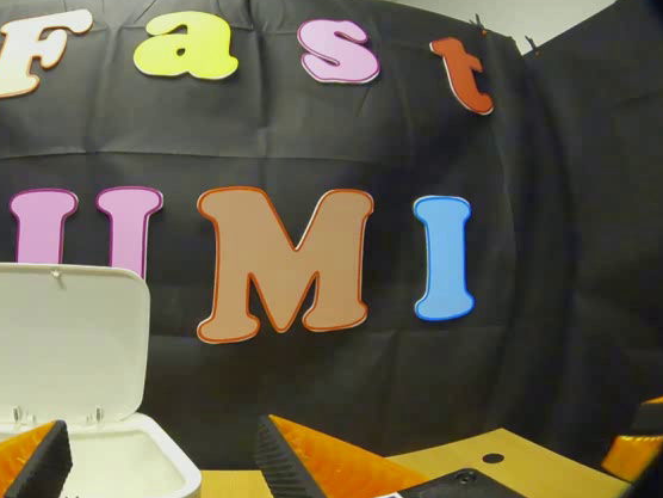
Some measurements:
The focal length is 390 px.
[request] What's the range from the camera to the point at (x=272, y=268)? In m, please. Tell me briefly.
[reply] 0.649 m, roughly.
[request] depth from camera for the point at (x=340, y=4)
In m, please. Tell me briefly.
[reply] Somewhere near 0.788 m.
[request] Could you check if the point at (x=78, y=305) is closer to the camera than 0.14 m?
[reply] nope
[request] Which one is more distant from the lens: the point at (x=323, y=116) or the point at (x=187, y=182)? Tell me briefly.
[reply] That's the point at (x=323, y=116).
